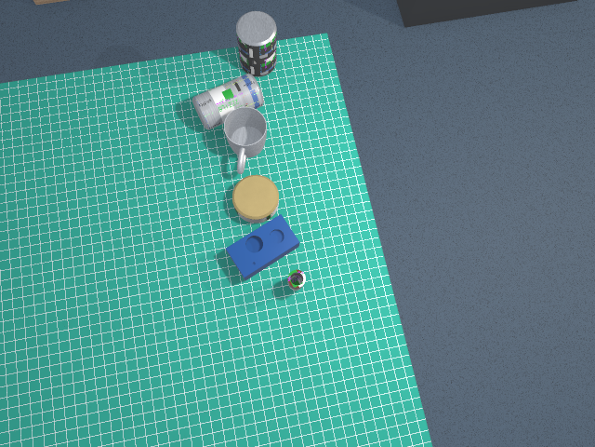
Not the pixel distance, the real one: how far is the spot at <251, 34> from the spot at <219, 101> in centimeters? ~13.3 cm
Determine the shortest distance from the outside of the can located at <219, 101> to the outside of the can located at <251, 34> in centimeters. ~2.0 cm
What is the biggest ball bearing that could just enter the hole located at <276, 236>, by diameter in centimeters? ~2.6 cm
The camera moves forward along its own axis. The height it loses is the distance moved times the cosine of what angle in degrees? ~15 degrees
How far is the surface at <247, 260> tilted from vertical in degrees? ~89 degrees
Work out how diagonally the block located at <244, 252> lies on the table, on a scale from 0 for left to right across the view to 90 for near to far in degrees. ~33 degrees
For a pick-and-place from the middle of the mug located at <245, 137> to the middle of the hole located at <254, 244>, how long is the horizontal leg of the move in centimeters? ~21.2 cm
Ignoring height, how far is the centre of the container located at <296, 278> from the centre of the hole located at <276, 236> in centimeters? ~8.4 cm
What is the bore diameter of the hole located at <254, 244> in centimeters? ~3.1 cm
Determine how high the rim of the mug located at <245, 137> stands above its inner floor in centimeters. ~6.6 cm
